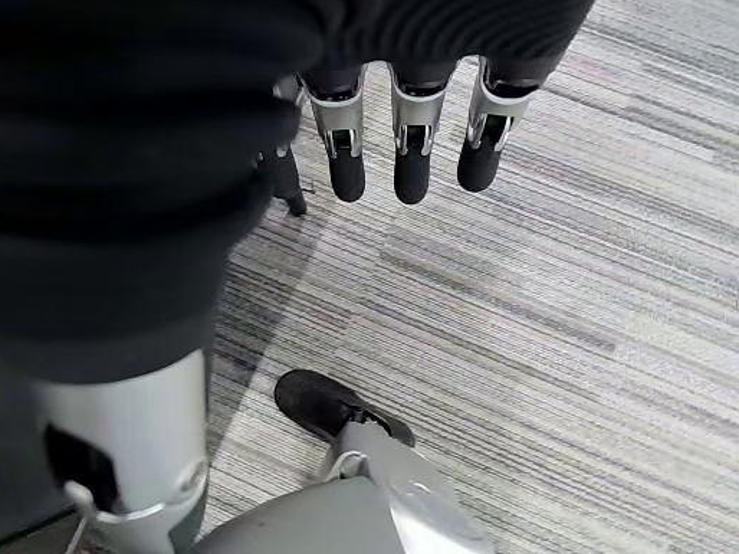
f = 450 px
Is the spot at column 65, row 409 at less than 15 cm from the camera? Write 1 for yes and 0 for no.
1

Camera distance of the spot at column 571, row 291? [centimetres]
59.5

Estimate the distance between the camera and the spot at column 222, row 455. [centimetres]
55.6

